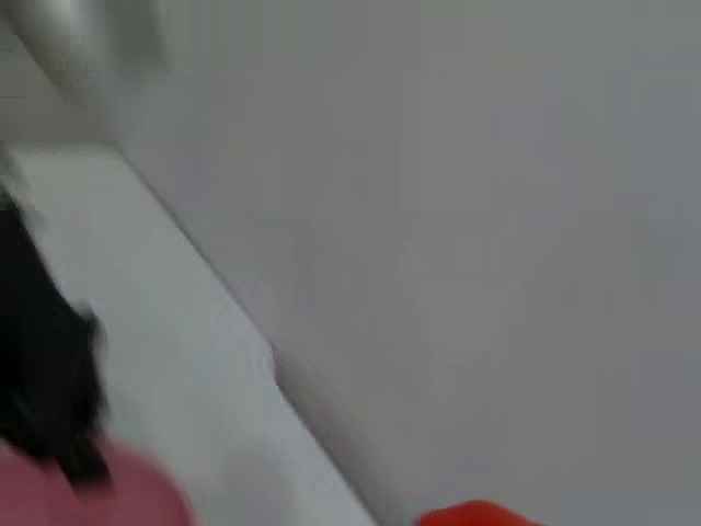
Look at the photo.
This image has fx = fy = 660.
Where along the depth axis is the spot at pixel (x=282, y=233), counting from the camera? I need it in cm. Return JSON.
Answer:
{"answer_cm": 61.0}
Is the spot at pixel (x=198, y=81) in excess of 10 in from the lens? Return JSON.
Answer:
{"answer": true}
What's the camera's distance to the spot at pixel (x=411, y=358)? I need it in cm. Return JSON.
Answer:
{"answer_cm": 51.6}
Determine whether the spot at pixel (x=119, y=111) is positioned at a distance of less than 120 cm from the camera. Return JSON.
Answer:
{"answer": true}
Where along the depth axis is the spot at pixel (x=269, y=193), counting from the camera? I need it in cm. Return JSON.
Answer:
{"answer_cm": 61.0}
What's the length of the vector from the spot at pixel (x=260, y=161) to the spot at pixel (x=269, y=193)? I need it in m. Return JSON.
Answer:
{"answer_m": 0.031}
